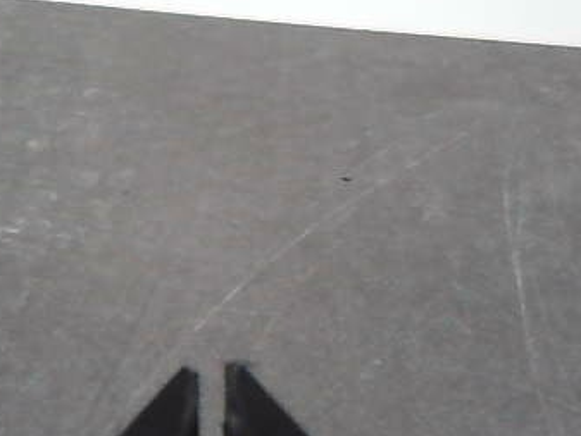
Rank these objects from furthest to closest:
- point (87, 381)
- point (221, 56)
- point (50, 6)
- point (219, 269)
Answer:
point (50, 6) → point (221, 56) → point (219, 269) → point (87, 381)

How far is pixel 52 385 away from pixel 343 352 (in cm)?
12.2

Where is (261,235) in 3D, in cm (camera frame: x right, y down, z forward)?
(-1.5, 0.9, 40.7)

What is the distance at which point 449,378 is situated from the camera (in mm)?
334

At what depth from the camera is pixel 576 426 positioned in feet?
1.055

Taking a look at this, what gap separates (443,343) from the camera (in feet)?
1.156

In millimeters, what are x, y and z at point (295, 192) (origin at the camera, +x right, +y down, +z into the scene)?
(3, -15, 452)

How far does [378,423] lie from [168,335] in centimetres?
9.3

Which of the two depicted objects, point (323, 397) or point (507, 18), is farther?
point (507, 18)

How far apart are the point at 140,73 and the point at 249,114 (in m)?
0.101

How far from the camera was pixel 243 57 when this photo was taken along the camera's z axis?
0.633 m

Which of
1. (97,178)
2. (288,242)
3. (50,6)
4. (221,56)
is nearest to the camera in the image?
(288,242)

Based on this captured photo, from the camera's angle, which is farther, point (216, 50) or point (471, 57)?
point (471, 57)

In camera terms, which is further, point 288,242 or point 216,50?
point 216,50

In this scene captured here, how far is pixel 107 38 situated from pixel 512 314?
406 mm

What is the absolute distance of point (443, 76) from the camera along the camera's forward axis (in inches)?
25.54

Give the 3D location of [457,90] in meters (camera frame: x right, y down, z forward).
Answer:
(0.129, -0.100, 0.624)

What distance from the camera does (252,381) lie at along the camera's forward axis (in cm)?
12.0

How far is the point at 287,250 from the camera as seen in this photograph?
0.399 m

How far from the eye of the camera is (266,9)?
70.2cm

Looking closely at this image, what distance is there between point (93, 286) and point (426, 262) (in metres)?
0.169

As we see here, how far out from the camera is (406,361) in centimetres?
33.9

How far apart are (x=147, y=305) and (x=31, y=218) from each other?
0.092 meters
